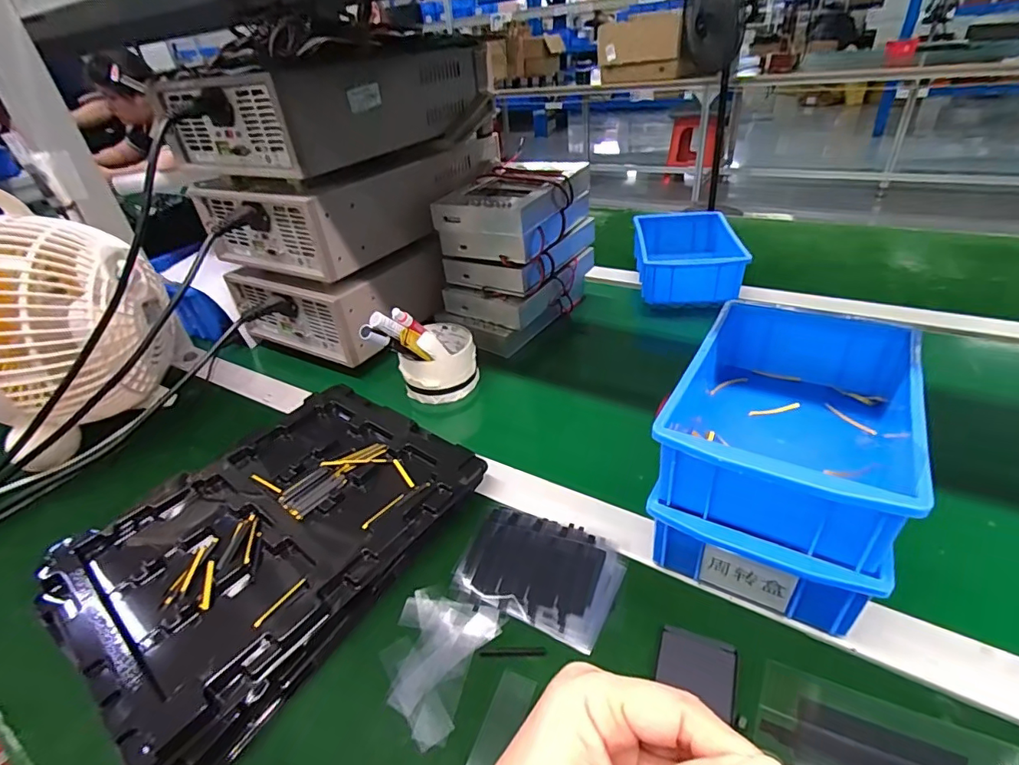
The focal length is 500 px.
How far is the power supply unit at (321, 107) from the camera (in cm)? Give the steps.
Opposite edges: (167, 140), (485, 89)
Physical span ≈ 38.0 cm
Span in the image = √((485 − 167)² + (140 − 89)²) = 322 px
Depth = focal length × physical span ÷ span in the image = 500 × 38.0 ÷ 322 = 59.0 cm
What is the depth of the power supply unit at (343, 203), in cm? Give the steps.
Opposite edges: (196, 211), (498, 161)
Physical span ≈ 39.5 cm
Span in the image = √((498 − 196)² + (211 − 161)²) = 306 px
Depth = focal length × physical span ÷ span in the image = 500 × 39.5 ÷ 306 = 64.5 cm
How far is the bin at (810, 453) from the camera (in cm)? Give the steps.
Opposite edges: (652, 437), (927, 437)
Physical span ≈ 19.0 cm
Span in the image = 927 − 652 = 275 px
Depth = focal length × physical span ÷ span in the image = 500 × 19.0 ÷ 275 = 34.5 cm
